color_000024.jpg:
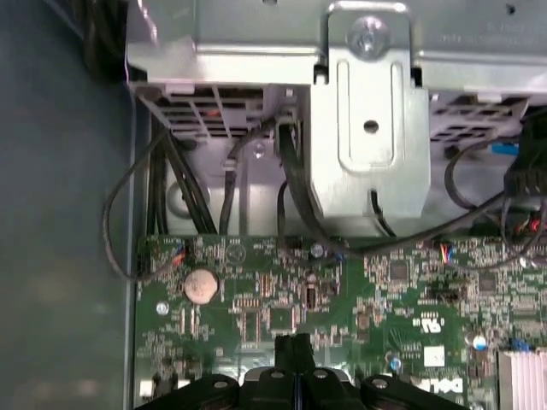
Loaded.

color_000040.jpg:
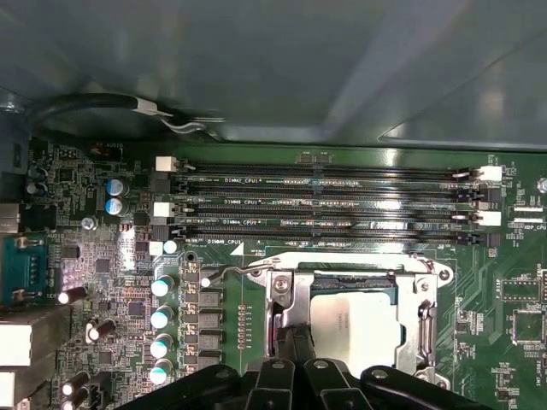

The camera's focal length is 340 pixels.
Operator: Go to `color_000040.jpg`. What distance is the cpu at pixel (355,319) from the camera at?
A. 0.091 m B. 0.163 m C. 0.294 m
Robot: B
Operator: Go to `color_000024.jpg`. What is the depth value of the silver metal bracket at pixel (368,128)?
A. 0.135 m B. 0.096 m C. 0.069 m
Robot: A
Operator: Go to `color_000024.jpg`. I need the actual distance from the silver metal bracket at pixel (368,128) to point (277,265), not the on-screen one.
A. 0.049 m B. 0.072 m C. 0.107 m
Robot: C
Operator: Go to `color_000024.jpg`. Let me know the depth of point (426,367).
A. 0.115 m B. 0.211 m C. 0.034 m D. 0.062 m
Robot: B
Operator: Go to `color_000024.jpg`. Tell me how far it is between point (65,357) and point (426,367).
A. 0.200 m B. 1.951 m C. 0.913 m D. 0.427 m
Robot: A
